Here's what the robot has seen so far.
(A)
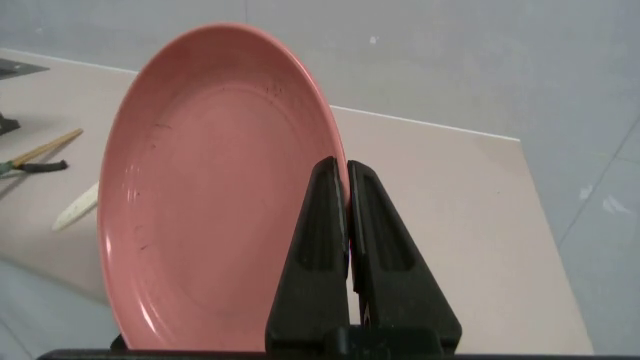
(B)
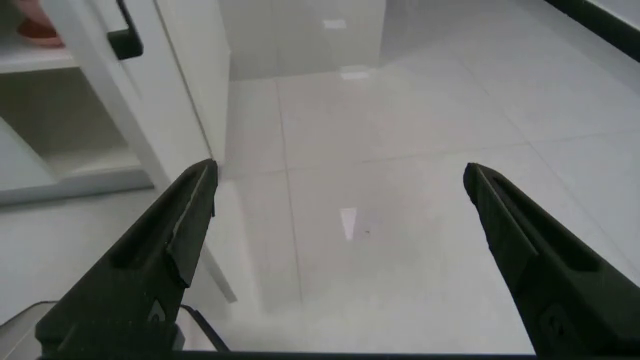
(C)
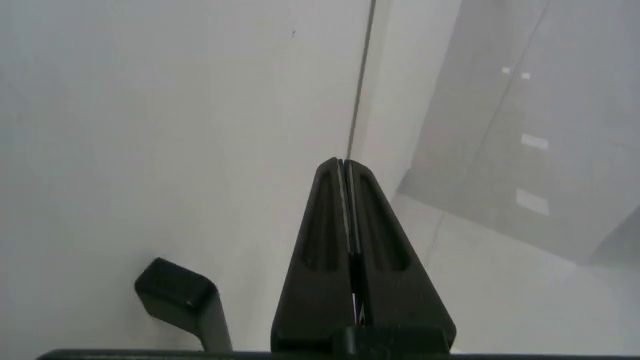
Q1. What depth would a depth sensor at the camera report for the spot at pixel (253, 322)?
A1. 36.9 cm

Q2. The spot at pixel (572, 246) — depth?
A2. 85.2 cm

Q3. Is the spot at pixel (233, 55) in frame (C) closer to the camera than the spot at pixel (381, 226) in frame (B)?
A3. Yes

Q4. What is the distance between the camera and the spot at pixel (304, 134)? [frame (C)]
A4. 32.0 cm

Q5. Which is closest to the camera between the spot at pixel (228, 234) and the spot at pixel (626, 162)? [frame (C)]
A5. The spot at pixel (228, 234)

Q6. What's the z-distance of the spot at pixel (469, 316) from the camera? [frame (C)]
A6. 84.9 cm

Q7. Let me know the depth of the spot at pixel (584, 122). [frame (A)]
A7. 56.0 cm

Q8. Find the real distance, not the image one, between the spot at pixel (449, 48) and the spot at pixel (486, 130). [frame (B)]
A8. 49.2 cm

